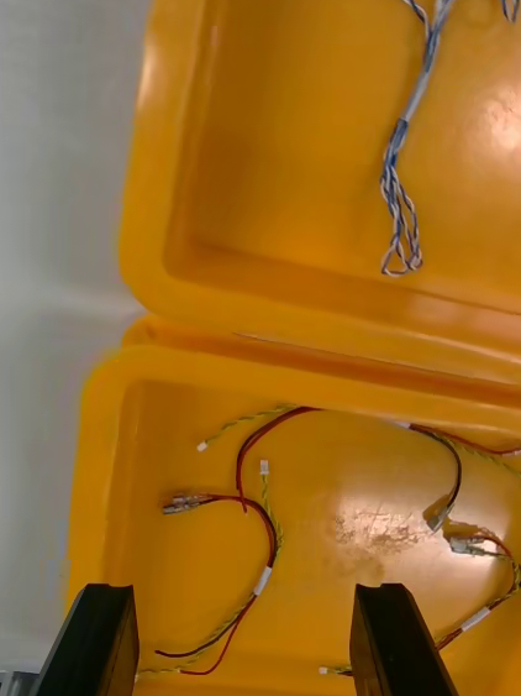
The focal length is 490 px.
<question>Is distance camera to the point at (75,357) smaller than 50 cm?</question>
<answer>Yes</answer>
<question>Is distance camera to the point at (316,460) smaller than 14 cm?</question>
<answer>No</answer>
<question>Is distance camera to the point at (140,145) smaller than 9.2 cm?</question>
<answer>No</answer>
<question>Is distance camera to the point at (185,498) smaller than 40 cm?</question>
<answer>Yes</answer>
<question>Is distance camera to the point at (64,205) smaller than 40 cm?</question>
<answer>Yes</answer>
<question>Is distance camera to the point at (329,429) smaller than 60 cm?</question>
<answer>Yes</answer>
